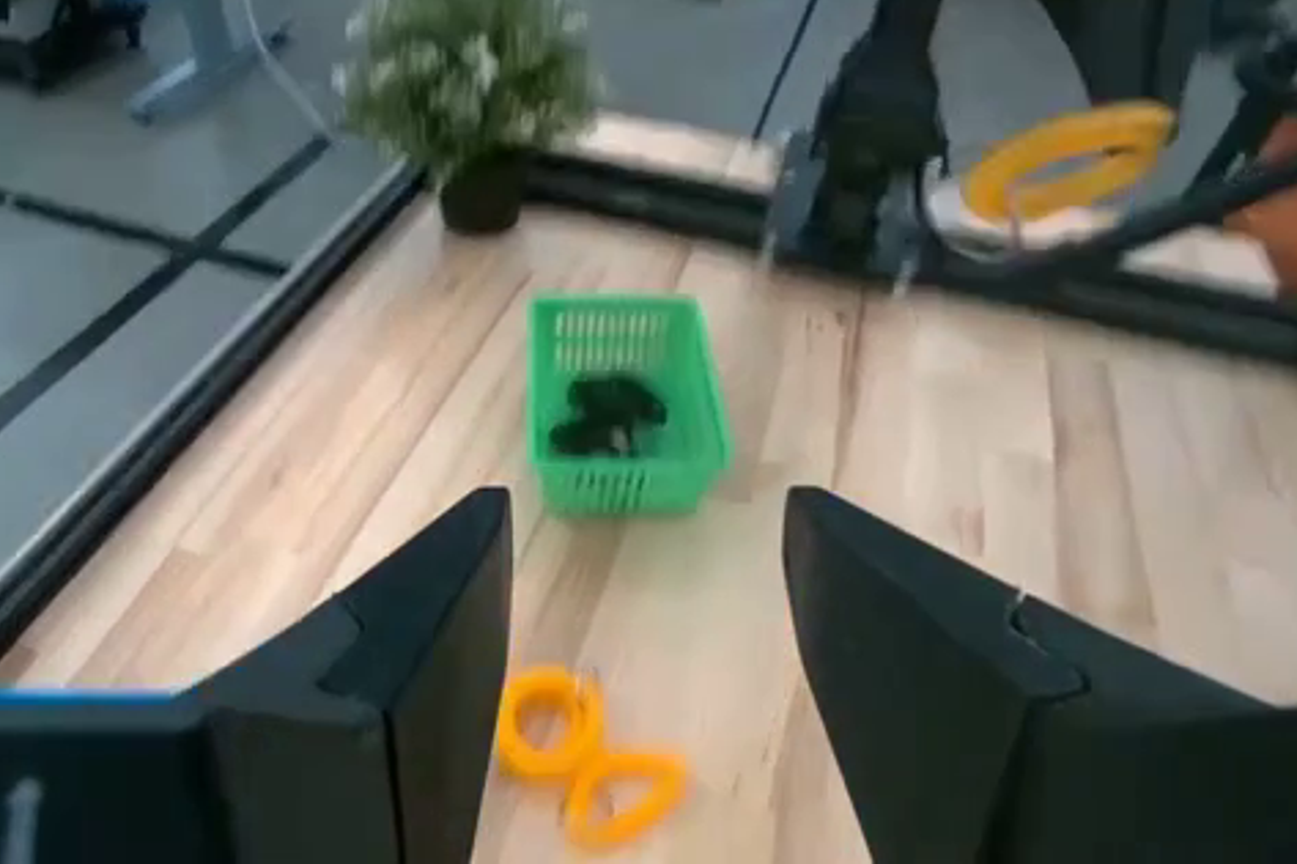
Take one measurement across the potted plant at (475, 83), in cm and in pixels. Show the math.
Real size ≈ 15.7 cm
Endpoints: (370, 0), (549, 141)
Size in pixels = sqrt((549 - 370)^2 + (141 - 0)^2) = 228 px
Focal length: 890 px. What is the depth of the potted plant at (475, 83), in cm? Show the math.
Depth = focal length * real size / size in pixels = 890 * 15.7 / 228 = 61.3 cm
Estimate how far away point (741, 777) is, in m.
0.421
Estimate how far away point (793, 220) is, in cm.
73.1
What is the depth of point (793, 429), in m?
0.597
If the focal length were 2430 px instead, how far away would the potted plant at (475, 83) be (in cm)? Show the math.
Depth = focal length * real size / size in pixels = 2430 * 15.7 / 228 = 167.3 cm
